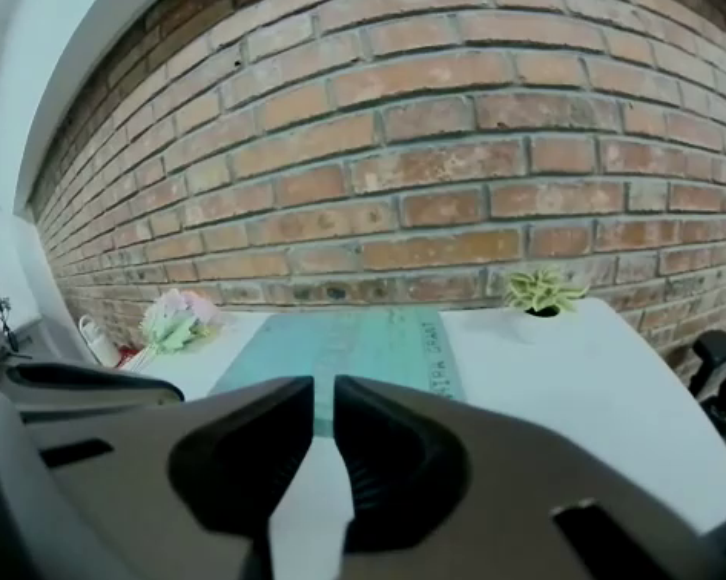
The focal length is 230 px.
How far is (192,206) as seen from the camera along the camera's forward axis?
347mm

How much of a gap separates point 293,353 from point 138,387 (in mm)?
186

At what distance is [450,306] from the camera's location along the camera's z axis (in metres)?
0.362

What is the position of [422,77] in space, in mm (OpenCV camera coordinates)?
(86, -260, 220)

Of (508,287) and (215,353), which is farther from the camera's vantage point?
(215,353)

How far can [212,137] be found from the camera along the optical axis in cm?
28.3

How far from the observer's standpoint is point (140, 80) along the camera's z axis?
0.736 ft

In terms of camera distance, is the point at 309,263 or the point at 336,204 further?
the point at 309,263

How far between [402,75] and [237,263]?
402 mm

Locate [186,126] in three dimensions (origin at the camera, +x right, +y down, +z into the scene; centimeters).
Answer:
(-30.6, -28.8, 27.5)

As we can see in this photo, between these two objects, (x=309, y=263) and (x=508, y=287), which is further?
(x=309, y=263)

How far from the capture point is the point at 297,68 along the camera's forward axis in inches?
8.90

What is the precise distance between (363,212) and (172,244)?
42.4 cm

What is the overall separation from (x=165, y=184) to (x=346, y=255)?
402 mm

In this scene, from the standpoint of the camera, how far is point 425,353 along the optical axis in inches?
9.43

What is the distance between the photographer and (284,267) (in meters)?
0.377

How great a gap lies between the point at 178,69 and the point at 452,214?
0.534m

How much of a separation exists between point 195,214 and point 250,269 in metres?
0.158

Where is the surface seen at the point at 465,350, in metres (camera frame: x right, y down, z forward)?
(0.127, 0.076, 0.281)

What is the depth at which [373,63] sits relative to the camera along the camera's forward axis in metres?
0.218

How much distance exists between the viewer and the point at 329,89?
23.9cm
